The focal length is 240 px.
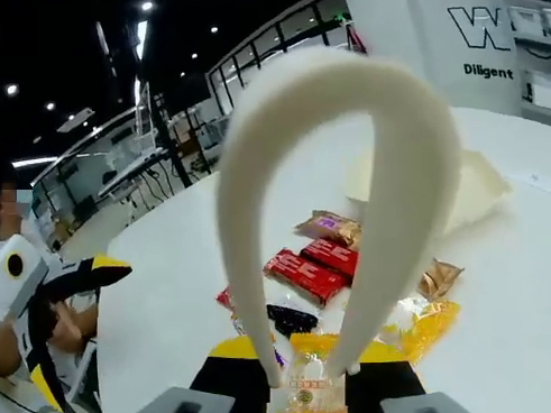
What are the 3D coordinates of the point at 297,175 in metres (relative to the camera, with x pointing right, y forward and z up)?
(0.042, 0.448, 0.059)

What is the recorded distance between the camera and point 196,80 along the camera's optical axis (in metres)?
2.283

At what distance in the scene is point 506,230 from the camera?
6.29 inches

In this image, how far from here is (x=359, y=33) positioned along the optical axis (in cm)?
196.7

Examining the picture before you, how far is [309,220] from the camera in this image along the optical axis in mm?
276

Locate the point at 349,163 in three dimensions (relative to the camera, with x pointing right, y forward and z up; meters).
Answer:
(0.138, 0.428, 0.084)

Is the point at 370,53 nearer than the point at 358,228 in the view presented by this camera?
No

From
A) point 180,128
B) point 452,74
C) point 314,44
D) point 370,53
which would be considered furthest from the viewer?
point 180,128

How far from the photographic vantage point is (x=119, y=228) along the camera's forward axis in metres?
3.220

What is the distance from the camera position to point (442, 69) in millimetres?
1675

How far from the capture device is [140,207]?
11.244 feet

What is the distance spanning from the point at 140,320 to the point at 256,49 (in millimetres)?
5121

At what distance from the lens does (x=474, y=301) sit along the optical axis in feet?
0.405

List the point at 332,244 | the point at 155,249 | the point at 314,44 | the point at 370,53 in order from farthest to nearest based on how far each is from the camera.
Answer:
the point at 314,44
the point at 370,53
the point at 155,249
the point at 332,244

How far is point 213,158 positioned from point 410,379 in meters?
4.194

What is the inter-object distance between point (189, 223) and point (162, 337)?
245mm

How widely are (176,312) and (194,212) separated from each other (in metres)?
0.259

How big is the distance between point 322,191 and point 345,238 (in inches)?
5.62

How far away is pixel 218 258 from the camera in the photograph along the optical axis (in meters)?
0.289

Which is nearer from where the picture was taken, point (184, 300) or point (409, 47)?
point (184, 300)

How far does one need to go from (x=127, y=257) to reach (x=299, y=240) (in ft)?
1.154

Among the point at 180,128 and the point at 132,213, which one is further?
the point at 180,128

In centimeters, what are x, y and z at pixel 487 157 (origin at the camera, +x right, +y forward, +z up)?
(37.7, 29.5, 10.3)
